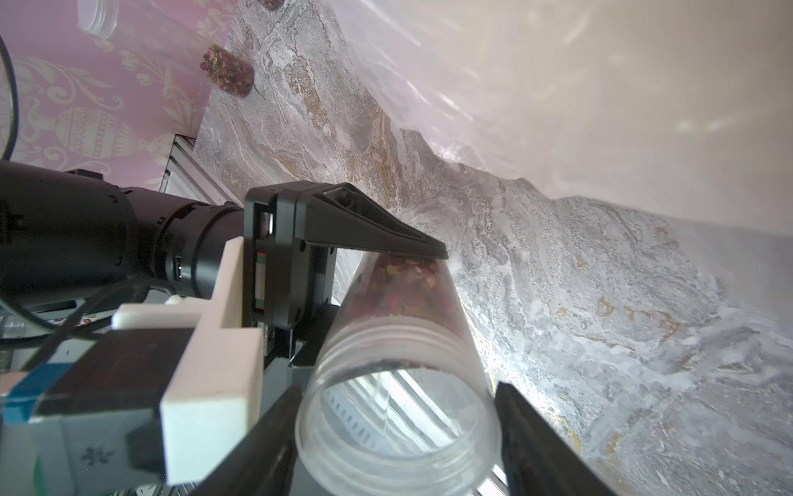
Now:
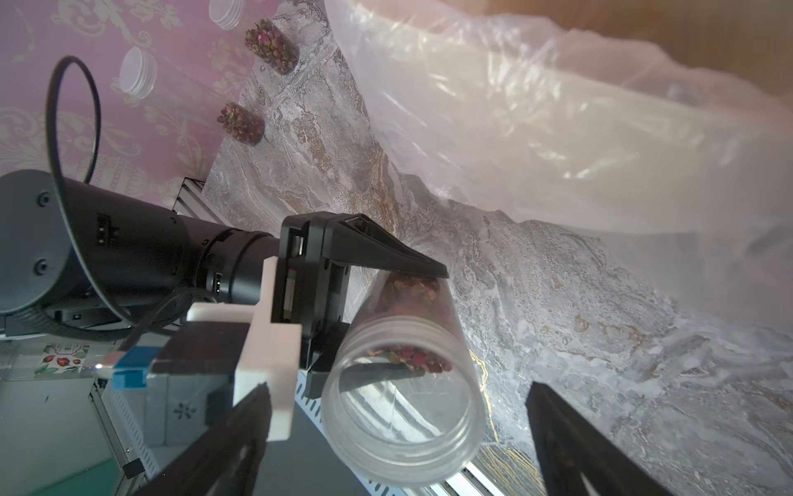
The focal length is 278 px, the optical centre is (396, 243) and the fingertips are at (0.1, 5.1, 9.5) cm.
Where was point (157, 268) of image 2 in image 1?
[90, 257]
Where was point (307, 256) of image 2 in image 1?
[278, 237]
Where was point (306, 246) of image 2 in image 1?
[275, 225]
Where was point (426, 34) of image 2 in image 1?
out of view
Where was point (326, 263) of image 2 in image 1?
[302, 244]
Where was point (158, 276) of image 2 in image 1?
[93, 267]
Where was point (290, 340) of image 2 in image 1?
[243, 352]
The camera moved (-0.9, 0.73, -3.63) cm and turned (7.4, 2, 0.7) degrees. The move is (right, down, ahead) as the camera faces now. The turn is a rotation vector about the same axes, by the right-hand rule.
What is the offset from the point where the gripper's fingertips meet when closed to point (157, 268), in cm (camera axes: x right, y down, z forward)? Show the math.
Same point in image 1: (90, 257)
Lens distortion: small
Without the rotation = (90, 257) rotated by (-7.4, -2, -0.7) degrees = (63, 299)
Parallax in x = 63 - 157 = -94 px
Pixels from centre = 63 - 396 = -333 px
Depth = (focal length × move right - pixels from centre × move ahead) / parallax = (278 × (-0.9) - (-333) × (-3.63)) / (-94) = (-250.2 - 1208.79) / (-94) = -1458.99 / (-94) = 15.5 cm
Right of the camera = (x - centre x) × depth / focal length = (157 - 396) × 15.5 / 278 = -13.3 cm
Down from the camera = (y - centre y) × depth / focal length = (268 - 243) × 15.5 / 278 = 1.4 cm
From the fingertips = (right, down, depth) - fingertips = (-13.3, 1.4, 15.5) - (0.1, 5.1, 9.5) = (-13.4, -3.7, 6.0) cm
Between the fingers? no
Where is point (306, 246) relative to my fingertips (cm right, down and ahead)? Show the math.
Same point in image 1: (275, 225)
Lens distortion: small
Without the rotation = (275, 225) rotated by (-7.4, -2, -0.7) degrees = (263, 263)
Parallax in x = 263 - 306 = -43 px
Pixels from centre = 263 - 396 = -133 px
Depth = (focal length × move right - pixels from centre × move ahead) / parallax = (278 × (-0.9) - (-133) × (-3.63)) / (-43) = (-250.2 - 482.79) / (-43) = -732.99 / (-43) = 17.0 cm
Right of the camera = (x - centre x) × depth / focal length = (306 - 396) × 17.0 / 278 = -5.5 cm
Down from the camera = (y - centre y) × depth / focal length = (246 - 243) × 17.0 / 278 = 0.2 cm
From the fingertips = (right, down, depth) - fingertips = (-5.5, 0.2, 17.0) - (0.1, 5.1, 9.5) = (-5.6, -4.9, 7.5) cm
Between the fingers? no
